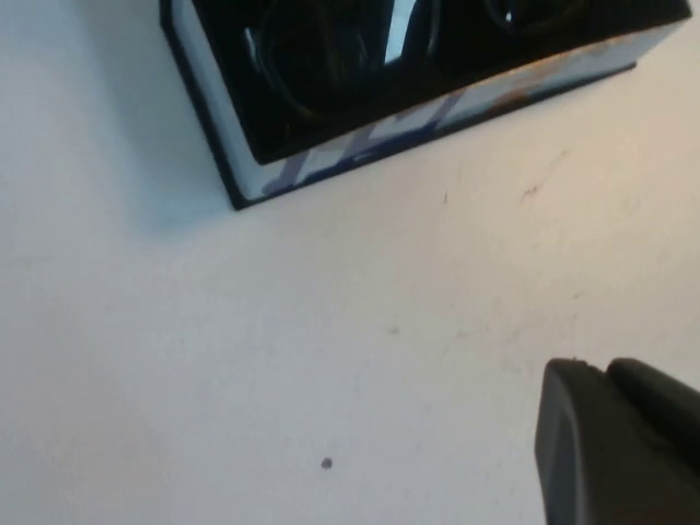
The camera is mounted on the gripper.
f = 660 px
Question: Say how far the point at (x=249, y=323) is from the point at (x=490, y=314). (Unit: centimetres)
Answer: ~7.8 centimetres

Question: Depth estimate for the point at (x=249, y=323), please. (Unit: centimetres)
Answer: ~20.5 centimetres

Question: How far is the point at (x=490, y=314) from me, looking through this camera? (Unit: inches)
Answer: ~8.5 inches

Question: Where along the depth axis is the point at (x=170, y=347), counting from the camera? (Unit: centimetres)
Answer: ~20.0 centimetres

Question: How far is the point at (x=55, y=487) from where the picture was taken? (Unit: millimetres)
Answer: ~189 millimetres

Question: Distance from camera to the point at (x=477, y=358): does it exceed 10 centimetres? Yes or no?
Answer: yes

